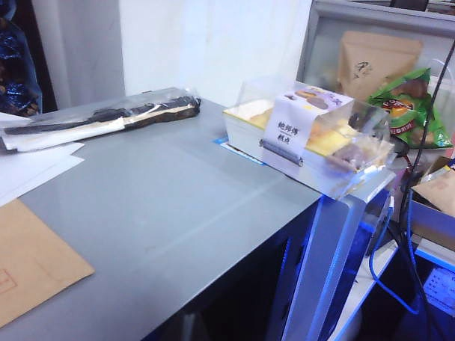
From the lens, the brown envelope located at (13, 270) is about 0.18 m away.
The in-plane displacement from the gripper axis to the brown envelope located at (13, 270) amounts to 0.10 m left and 0.05 m down.
